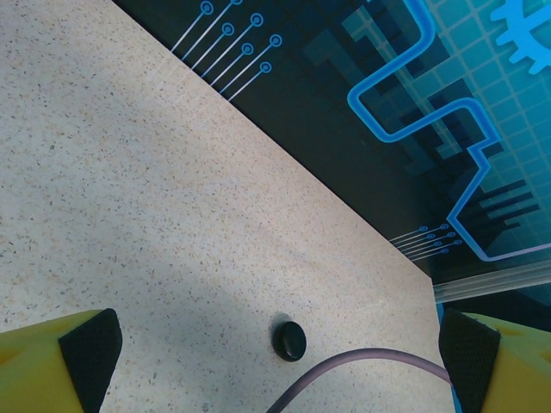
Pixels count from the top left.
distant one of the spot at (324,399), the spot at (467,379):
The spot at (324,399)
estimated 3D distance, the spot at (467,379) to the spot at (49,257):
12.2 inches
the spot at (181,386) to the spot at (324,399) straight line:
8.7 inches
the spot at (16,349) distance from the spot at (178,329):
11.3 inches
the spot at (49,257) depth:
11.0 inches
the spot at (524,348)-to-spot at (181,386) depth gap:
9.8 inches
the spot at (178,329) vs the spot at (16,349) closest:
The spot at (16,349)
